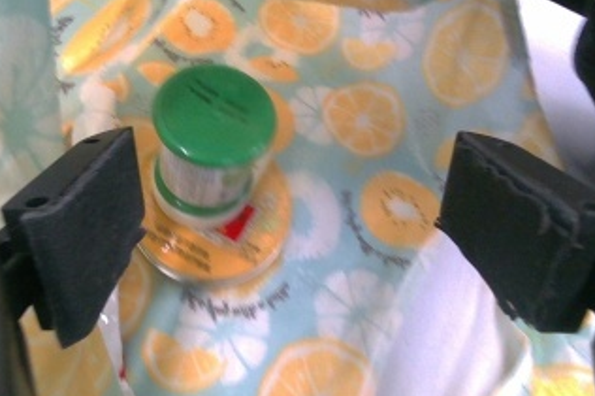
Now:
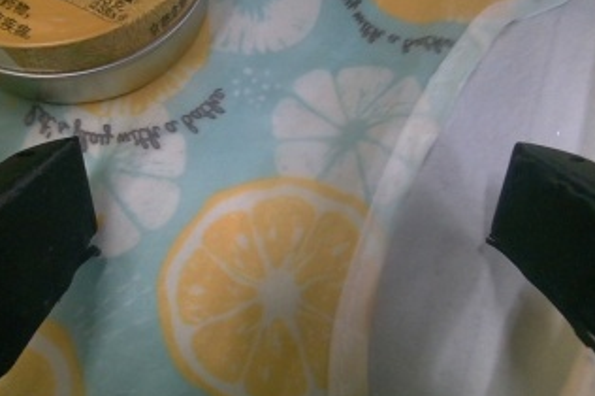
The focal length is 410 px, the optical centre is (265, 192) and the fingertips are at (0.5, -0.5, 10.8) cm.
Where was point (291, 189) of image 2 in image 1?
[326, 345]
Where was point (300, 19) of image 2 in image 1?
[328, 239]
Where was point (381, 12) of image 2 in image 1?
[372, 235]
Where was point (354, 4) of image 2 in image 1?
[357, 229]
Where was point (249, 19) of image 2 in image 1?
[300, 239]
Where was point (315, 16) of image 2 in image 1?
[336, 237]
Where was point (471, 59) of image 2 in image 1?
[420, 277]
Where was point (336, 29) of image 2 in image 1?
[347, 245]
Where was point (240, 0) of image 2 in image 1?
[295, 227]
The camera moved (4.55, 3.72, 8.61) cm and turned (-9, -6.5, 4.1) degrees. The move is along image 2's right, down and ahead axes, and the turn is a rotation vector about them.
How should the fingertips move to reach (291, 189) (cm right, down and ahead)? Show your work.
Match in image 1: (326, 345)
Lens distortion: small
With the camera's turn undone = (326, 345) rotated by (9, 6.5, -4.1) degrees = (379, 272)
Shift in x = 379 − 291 = 88 px
Pixels from centre = 379 − 265 = 114 px
Depth = (focal length × move right − pixels from centre × move ahead) ÷ shift = (410 × 4.55 − 114 × 8.61) ÷ 88 = (1865.5 − 981.54) ÷ 88 = 883.96 ÷ 88 = 10.0 cm
Right of the camera = (x − centre x) × depth ÷ focal length = (291 − 265) × 10.0 ÷ 410 = 0.6 cm
Down from the camera = (y − centre y) × depth ÷ focal length = (189 − 192) × 10.0 ÷ 410 = -0.1 cm
From the fingertips = (right, down, depth) − fingertips = (0.6, -0.1, 10.0) − (0.5, -0.5, 10.8) = (0.1, 0.4, -0.8) cm
Between the fingers? yes
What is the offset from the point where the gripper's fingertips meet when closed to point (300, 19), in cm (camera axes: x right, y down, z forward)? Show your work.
Match in image 1: (328, 239)
Lens distortion: small
With the camera's turn undone = (328, 239) rotated by (9, 6.5, -4.1) degrees = (377, 168)
Shift in y = 168 − 19 = 149 px
Pixels from centre = 168 − 192 = -24 px
Depth = (focal length × move down − pixels from centre × move ahead) ÷ shift = (410 × 3.72 − (-24) × 8.61) ÷ 149 = (1525.2 − (-206.64)) ÷ 149 = 1731.84 ÷ 149 = 11.6 cm
Right of the camera = (x − centre x) × depth ÷ focal length = (300 − 265) × 11.6 ÷ 410 = 1.0 cm
Down from the camera = (y − centre y) × depth ÷ focal length = (19 − 192) × 11.6 ÷ 410 = -4.9 cm
From the fingertips = (right, down, depth) − fingertips = (1.0, -4.9, 11.6) − (0.5, -0.5, 10.8) = (0.5, -4.4, 0.8) cm
Between the fingers? no
